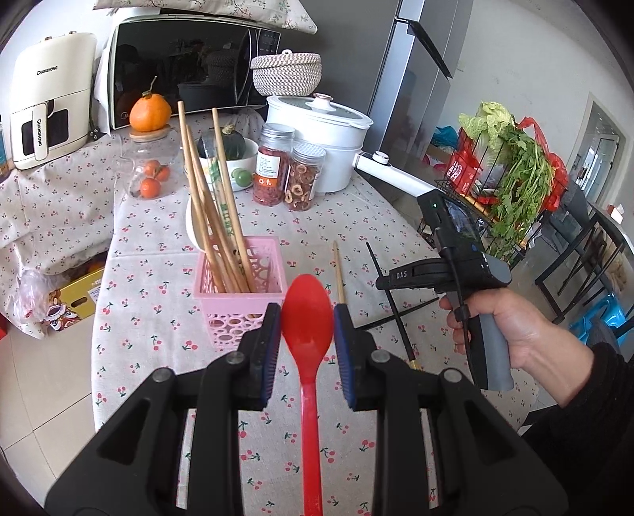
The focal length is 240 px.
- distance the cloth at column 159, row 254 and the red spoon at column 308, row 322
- My estimate is 28.5 cm.
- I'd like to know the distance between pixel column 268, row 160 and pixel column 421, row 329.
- Just about 35.9 cm.
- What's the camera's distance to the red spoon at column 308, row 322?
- I'd estimate 11.8 cm.
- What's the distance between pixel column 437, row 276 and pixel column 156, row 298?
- About 31.2 cm.
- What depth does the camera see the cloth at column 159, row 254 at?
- It's about 30.5 cm away.
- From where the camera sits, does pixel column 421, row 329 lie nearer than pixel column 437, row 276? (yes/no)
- No.
